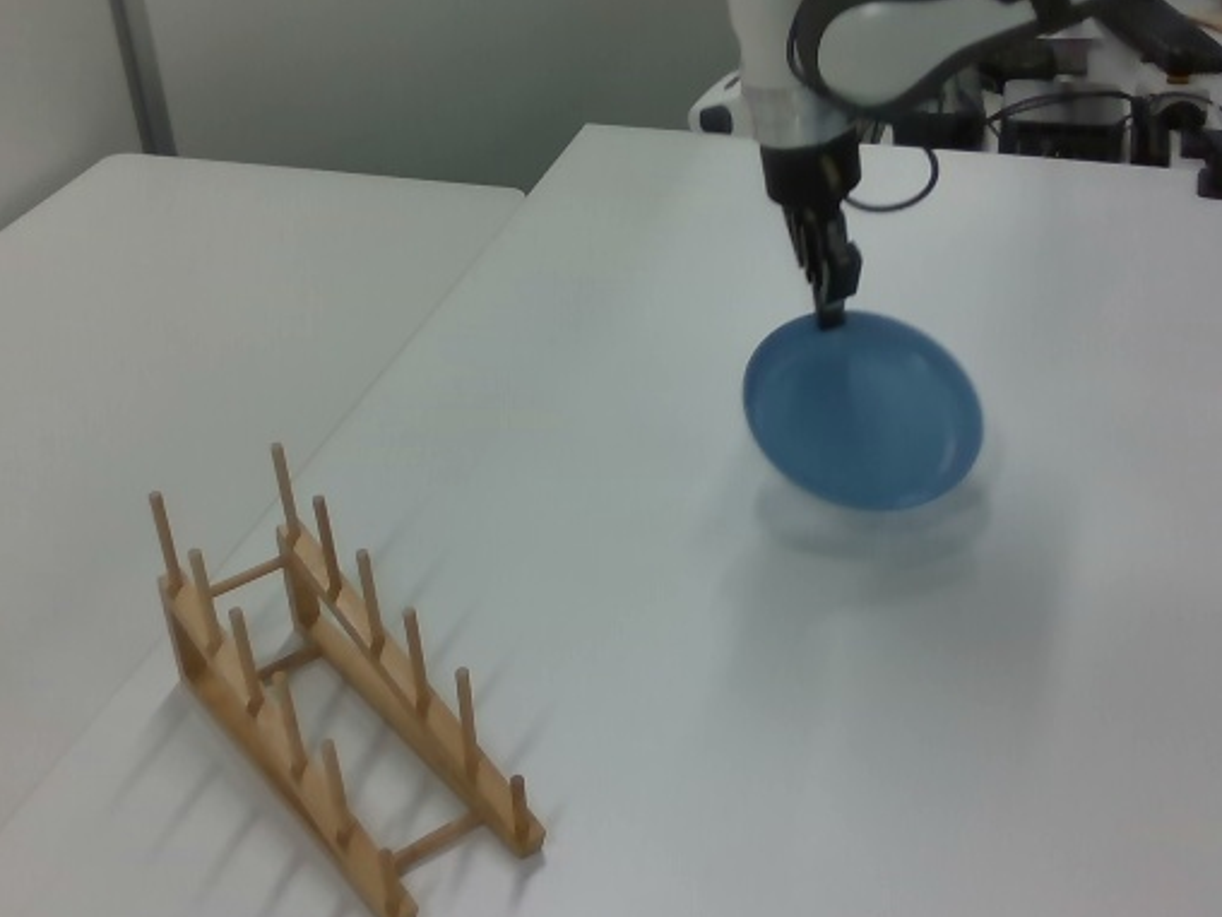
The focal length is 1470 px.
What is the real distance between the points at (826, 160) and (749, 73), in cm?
9.1
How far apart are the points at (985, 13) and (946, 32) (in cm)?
2.5
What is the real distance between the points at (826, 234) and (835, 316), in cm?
9.7
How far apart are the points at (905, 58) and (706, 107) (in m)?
0.227
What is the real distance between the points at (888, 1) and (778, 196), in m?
0.236
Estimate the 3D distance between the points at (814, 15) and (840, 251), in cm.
22.6
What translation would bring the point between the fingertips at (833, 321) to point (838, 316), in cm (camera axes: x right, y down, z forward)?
0.0, -0.1, -1.9
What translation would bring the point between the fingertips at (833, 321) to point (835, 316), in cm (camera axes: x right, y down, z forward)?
-0.2, -0.1, -2.0
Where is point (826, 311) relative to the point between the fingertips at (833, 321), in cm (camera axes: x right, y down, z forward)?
-1.0, -0.6, -1.8
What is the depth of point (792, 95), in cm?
108.1
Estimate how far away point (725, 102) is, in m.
1.130
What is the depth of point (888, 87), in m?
0.959
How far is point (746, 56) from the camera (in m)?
1.091
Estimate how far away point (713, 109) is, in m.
1.141
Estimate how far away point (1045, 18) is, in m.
0.911
